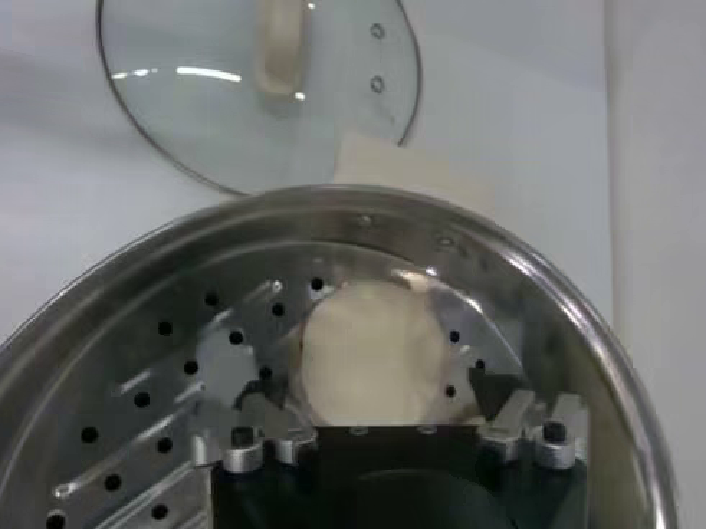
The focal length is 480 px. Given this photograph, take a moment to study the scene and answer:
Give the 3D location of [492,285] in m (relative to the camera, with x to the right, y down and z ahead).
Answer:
(0.070, 0.011, 0.236)

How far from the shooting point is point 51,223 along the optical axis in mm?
355

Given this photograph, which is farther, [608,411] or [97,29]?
[97,29]

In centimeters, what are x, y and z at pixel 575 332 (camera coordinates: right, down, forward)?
(10.6, 3.2, 22.2)

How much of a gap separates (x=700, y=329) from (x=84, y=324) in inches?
19.25

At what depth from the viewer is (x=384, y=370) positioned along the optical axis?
0.23 m

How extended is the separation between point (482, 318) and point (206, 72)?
315 millimetres

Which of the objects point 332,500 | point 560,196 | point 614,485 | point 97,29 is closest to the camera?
point 332,500

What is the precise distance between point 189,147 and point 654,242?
46.3 centimetres

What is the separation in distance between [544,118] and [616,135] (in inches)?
3.89

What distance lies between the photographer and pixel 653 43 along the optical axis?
1.727 feet

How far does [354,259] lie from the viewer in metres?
0.25

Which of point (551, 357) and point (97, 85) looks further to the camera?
point (97, 85)

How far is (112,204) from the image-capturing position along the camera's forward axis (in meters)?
0.37

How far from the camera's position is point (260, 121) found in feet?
1.36

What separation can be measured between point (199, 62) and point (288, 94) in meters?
0.08

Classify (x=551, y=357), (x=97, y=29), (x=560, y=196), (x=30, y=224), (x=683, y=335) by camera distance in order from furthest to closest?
1. (x=560, y=196)
2. (x=683, y=335)
3. (x=97, y=29)
4. (x=30, y=224)
5. (x=551, y=357)

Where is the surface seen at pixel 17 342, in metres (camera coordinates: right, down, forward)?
(-0.104, 0.024, 0.146)

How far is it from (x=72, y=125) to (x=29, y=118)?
0.097 ft

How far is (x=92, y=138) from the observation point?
0.38 meters

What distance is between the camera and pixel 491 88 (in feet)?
1.63

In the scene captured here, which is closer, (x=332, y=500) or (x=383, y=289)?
(x=332, y=500)

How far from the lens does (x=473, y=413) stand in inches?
10.86
